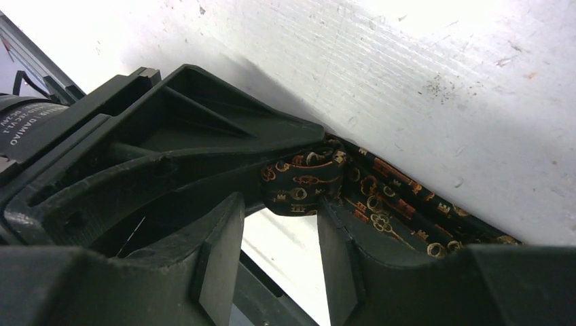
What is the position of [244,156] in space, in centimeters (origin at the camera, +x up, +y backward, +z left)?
(0.3, -13.1, 1.8)

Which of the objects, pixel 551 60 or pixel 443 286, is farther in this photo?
pixel 551 60

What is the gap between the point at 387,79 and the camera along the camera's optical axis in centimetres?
12.3

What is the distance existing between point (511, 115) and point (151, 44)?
23.9 cm

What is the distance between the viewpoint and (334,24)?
4.96 inches

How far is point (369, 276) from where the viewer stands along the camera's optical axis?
0.06 m

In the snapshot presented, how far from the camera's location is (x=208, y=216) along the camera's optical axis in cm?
10.6

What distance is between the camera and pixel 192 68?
0.485ft

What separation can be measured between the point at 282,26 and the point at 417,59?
67 millimetres

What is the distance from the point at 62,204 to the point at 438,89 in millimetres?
131

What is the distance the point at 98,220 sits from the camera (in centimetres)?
9.4

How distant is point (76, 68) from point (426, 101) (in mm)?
438

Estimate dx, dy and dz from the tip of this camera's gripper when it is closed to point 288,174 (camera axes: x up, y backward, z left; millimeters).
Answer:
(12, 2, -4)

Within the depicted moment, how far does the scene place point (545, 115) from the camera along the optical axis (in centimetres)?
9.4

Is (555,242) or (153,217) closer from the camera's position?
(555,242)

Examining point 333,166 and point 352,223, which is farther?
point 333,166

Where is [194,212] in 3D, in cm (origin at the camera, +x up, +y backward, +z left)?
(-2.6, -15.4, 4.8)

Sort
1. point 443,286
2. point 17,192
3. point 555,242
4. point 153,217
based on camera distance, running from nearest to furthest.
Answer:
point 443,286 < point 17,192 < point 555,242 < point 153,217

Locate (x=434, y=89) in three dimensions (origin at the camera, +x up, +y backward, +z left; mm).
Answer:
(28, -113, -57)

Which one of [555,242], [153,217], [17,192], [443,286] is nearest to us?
[443,286]

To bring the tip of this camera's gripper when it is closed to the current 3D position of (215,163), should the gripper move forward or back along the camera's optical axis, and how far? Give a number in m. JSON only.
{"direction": "back", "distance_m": 0.025}

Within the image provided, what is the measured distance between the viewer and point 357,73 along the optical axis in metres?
0.13

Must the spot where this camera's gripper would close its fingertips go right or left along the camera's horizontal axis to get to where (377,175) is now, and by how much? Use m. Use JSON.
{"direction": "right", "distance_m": 0.049}

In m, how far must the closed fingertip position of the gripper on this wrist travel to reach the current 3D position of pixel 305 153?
0.03

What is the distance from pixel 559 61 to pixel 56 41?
19.59 inches

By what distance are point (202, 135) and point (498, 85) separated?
0.384 ft

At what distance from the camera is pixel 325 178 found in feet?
0.48
